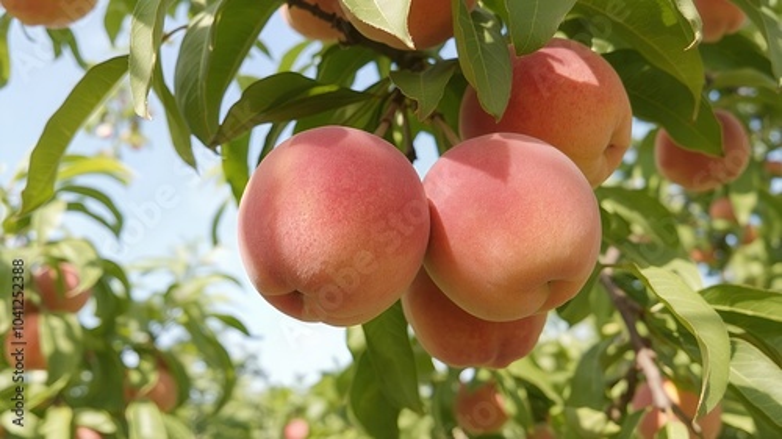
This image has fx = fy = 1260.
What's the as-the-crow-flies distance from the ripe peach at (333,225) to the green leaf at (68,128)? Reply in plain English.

Around 18.2 centimetres.

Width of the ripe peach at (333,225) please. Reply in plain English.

Somewhere near 7.3 centimetres.

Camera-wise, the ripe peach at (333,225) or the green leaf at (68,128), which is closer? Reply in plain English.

The ripe peach is nearer.

